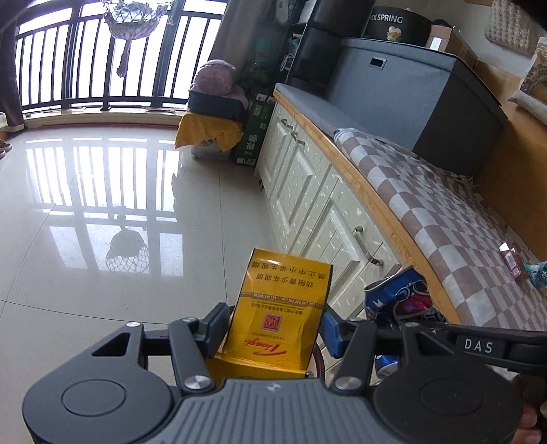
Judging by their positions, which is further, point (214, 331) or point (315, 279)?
point (315, 279)

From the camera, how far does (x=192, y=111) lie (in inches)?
45.91

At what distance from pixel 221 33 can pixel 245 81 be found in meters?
0.40

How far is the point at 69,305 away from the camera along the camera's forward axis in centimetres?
57.6

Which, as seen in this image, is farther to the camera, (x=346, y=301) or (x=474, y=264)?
(x=346, y=301)

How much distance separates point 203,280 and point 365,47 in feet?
3.61

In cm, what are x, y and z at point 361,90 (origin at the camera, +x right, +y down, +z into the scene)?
(33.8, -61.3, 80.5)

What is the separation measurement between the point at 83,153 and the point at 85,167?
0.20 metres

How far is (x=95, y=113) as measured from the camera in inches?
54.30

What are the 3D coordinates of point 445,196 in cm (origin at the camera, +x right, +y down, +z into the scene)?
(40.4, -12.3, 49.0)

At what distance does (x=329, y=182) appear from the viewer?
641mm

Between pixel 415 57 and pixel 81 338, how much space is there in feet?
4.16

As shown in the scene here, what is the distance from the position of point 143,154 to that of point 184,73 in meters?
0.75

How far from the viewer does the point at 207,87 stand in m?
1.08

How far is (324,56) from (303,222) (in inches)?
35.53

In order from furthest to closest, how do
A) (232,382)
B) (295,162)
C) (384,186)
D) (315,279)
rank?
1. (295,162)
2. (384,186)
3. (315,279)
4. (232,382)

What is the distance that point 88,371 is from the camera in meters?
0.05

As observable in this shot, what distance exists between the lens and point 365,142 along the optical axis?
494 mm

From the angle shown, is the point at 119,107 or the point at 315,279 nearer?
the point at 315,279

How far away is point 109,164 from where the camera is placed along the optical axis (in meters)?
1.13

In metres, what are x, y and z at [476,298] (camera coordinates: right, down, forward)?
(0.248, 0.060, 0.235)

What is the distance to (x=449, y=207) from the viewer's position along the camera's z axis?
443 millimetres

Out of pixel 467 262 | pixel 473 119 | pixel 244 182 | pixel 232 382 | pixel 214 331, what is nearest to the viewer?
pixel 232 382
